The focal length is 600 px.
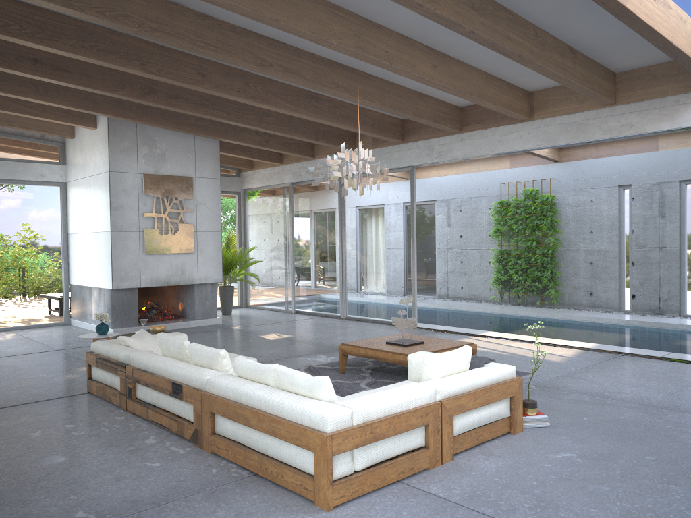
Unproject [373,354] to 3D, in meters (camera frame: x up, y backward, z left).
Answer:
(-1.00, -6.26, -0.29)

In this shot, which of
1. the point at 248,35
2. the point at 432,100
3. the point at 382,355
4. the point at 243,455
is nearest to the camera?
the point at 243,455

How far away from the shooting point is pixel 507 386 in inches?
175

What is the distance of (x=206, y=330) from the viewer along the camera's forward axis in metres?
10.3

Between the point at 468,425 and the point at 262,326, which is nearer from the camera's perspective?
the point at 468,425

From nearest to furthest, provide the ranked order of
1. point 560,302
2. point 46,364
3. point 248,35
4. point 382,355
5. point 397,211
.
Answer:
1. point 382,355
2. point 248,35
3. point 46,364
4. point 397,211
5. point 560,302

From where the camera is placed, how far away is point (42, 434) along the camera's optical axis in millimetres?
4713

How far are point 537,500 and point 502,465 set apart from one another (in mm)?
527

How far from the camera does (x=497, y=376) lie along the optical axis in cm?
440

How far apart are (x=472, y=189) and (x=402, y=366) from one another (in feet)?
26.7

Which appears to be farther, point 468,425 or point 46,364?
point 46,364

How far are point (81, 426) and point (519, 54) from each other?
17.3 ft

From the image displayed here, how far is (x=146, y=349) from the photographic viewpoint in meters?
5.82

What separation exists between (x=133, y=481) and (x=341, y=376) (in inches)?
122

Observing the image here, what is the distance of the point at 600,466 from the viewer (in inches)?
152

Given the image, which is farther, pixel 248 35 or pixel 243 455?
pixel 248 35

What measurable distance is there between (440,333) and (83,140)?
6.99 meters

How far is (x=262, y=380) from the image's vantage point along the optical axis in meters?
4.06

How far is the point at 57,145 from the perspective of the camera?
11.1m

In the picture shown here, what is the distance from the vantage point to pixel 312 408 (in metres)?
3.44

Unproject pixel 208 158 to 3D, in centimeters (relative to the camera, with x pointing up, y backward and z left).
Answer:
(182, -1088, 248)

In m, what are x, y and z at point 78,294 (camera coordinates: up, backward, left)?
(-0.65, -10.99, 4.90)

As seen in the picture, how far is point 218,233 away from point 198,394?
6.98 metres
